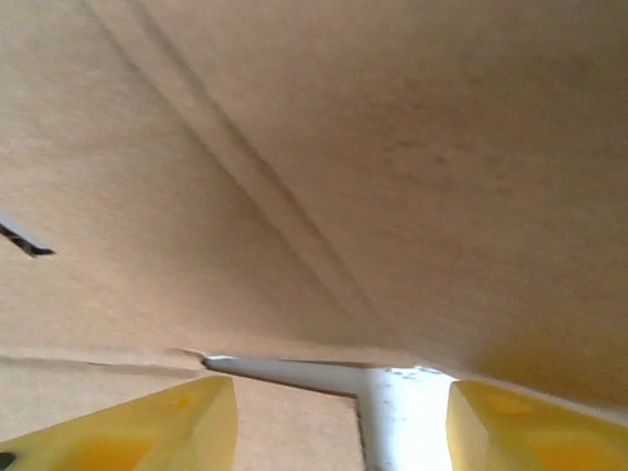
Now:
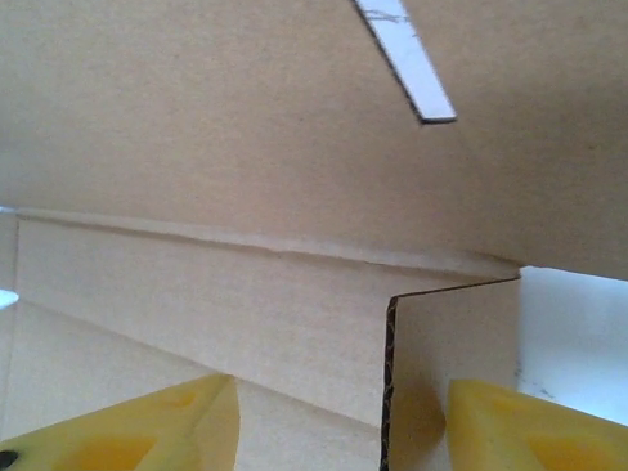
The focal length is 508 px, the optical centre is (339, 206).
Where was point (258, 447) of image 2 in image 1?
hidden
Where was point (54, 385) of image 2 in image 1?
out of view
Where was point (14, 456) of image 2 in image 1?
on the gripper
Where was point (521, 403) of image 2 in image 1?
on the gripper
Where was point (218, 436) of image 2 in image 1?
on the gripper
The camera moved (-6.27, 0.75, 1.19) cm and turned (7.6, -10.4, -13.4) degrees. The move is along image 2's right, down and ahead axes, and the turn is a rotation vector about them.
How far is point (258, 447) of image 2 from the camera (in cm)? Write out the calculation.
In image 1: hidden, so can't triangulate
Depth ≈ 16.6 cm
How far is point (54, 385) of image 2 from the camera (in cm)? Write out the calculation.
In image 1: out of view, so can't triangulate
Depth ≈ 25.0 cm
